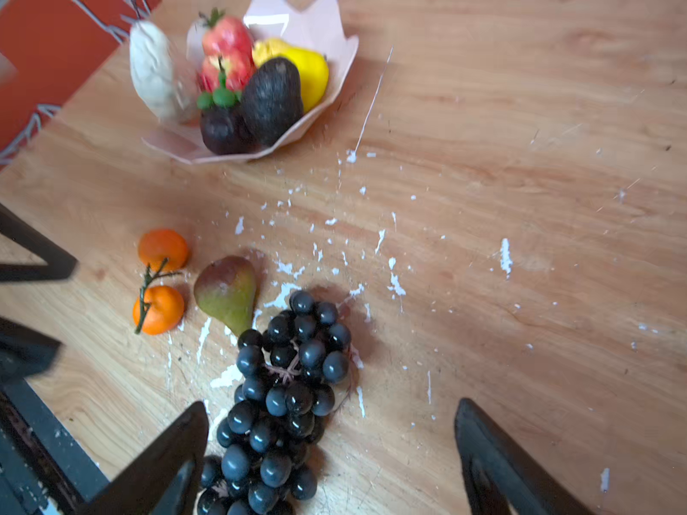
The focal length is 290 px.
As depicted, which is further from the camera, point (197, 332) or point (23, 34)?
point (23, 34)

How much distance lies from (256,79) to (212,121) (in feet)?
0.226

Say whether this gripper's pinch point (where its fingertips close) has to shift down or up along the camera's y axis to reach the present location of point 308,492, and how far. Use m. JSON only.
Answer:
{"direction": "down", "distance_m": 0.093}

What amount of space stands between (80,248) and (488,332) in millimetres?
461

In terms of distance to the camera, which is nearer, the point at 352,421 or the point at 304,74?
the point at 352,421

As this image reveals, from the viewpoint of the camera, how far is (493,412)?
20.4 centimetres

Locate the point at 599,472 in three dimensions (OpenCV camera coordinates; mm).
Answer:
(154, 121, 183)

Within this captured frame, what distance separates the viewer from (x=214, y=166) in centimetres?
35.8

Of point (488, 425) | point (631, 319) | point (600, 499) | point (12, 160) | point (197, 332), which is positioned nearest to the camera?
point (488, 425)

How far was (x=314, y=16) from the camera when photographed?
34.6 cm

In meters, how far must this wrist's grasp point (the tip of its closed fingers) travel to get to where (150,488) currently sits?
0.051

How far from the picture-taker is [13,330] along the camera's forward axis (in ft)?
0.431

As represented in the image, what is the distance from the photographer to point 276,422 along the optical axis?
19.1 cm

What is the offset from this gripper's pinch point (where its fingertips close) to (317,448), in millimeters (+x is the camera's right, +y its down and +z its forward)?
(-17, 83, 120)

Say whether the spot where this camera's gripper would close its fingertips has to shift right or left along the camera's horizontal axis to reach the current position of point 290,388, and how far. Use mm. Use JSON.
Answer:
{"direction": "left", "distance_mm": 32}

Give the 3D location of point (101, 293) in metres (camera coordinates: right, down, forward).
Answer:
(-0.272, 0.037, 0.314)

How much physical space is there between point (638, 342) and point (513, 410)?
94mm

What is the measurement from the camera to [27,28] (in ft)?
1.516

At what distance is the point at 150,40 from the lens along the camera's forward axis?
0.936 ft

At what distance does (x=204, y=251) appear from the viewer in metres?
0.308

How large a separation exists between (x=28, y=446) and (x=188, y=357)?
0.183 metres

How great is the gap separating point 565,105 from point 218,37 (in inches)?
15.12

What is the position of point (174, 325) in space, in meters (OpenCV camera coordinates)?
(-0.163, 0.060, 0.272)

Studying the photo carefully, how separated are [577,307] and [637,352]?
0.130 feet

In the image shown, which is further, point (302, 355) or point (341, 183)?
point (341, 183)

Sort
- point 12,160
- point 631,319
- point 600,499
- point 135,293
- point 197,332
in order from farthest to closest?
point 12,160 > point 135,293 > point 197,332 > point 631,319 > point 600,499

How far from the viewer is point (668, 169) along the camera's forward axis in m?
0.244
